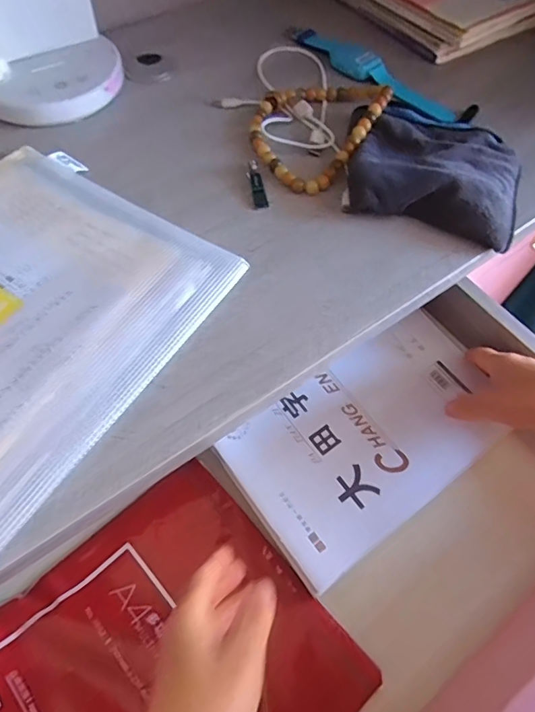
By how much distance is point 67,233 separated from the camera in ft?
1.219

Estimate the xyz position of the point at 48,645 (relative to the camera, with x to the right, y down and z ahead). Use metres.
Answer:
(-0.153, 0.202, 0.328)

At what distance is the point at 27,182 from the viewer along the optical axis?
1.306 ft

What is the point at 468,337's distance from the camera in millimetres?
477

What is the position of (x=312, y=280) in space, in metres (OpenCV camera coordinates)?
(0.036, -0.059, 0.368)

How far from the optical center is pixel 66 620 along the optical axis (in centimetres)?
33.7

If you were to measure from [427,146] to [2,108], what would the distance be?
0.393m

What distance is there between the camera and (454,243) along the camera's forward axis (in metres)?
0.392

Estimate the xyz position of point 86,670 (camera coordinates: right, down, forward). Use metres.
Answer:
(-0.126, 0.219, 0.327)

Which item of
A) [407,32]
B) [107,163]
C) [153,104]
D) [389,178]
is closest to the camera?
[389,178]

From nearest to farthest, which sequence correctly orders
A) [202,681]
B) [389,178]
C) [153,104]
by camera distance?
[202,681]
[389,178]
[153,104]

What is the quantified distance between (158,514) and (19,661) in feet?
0.425

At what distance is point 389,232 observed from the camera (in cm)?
39.3

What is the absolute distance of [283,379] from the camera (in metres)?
0.324

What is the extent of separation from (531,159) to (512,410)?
756mm

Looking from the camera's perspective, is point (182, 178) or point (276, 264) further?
point (182, 178)

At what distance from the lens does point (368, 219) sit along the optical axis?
395mm

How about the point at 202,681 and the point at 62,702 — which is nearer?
the point at 202,681

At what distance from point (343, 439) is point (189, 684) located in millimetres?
235

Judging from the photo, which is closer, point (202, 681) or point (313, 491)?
point (202, 681)

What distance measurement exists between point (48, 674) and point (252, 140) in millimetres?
461

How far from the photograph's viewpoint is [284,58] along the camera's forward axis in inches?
20.61

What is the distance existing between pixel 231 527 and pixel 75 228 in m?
0.272
